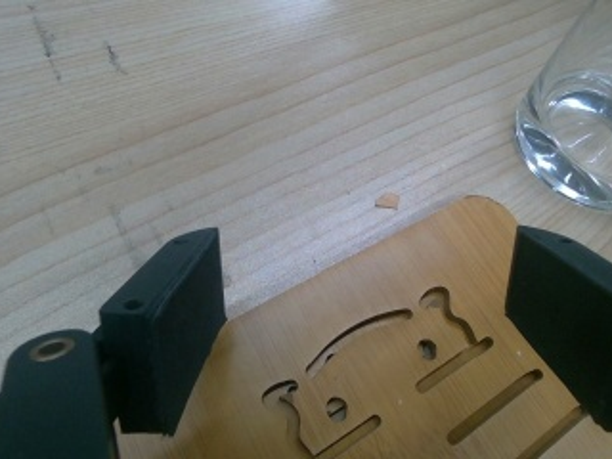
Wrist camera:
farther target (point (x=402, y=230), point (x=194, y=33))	point (x=194, y=33)
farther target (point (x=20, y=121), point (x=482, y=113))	point (x=482, y=113)
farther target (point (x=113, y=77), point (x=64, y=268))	point (x=113, y=77)
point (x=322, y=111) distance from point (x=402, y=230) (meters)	0.059
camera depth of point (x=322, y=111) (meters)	0.163
